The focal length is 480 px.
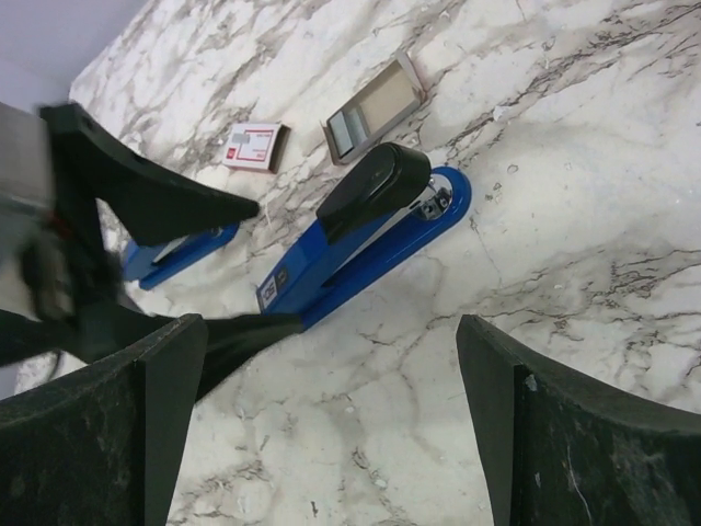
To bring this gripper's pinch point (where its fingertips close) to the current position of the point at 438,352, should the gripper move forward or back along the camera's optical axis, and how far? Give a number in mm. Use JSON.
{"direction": "forward", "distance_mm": 110}

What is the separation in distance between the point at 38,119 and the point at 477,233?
203 millimetres

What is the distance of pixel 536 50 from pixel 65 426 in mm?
278

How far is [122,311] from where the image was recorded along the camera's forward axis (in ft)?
0.601

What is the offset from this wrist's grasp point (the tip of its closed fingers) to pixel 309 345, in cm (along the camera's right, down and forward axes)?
(-2.2, 3.6, 17.1)

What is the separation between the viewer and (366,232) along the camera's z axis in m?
0.259

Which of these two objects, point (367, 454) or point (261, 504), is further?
point (261, 504)

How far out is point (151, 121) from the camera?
1.853ft

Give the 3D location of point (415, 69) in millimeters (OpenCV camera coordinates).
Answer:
(43, -128, 315)

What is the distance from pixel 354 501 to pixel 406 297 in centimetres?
12.1

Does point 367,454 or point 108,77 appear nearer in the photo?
point 367,454

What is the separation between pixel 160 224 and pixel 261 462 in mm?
176

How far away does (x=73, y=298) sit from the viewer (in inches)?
7.24

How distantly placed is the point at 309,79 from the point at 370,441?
280mm

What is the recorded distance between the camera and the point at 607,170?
0.224m

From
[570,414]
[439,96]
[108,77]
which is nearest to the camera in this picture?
[570,414]

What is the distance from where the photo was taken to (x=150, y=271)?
17.79 inches

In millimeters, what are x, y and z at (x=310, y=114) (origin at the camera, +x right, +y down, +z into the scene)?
(-32, -117, 376)

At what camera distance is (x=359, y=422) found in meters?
0.282

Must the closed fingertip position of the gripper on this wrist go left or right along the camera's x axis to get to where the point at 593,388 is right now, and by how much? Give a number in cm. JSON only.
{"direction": "right", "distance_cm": 5.1}

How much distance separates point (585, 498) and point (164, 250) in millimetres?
406

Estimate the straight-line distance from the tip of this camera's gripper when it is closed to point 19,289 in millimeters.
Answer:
113

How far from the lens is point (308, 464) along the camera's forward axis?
0.299m

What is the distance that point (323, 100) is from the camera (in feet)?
1.211

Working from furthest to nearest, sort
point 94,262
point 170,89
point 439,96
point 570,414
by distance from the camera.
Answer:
point 170,89, point 439,96, point 94,262, point 570,414

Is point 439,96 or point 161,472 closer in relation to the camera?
point 161,472

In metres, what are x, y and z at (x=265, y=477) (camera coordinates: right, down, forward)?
(-0.058, 0.145, 0.320)
